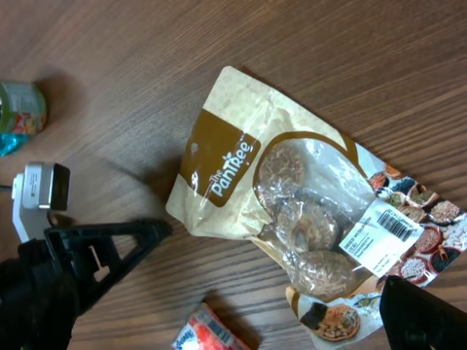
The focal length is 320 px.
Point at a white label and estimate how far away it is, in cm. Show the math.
Location: (384, 233)
Endpoints: (361, 263), (401, 213)
Size in pixels = sqrt((401 - 361)^2 + (263 - 213)^2) = 64 px
True size ≈ 4.8 cm
Distance = focal length * true size / size in pixels = 320 * 4.8 / 64 = 24.0 cm
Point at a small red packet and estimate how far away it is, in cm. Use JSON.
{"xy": [205, 334], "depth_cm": 30.7}
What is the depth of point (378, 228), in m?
0.237
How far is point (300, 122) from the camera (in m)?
0.268
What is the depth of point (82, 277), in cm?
22.7
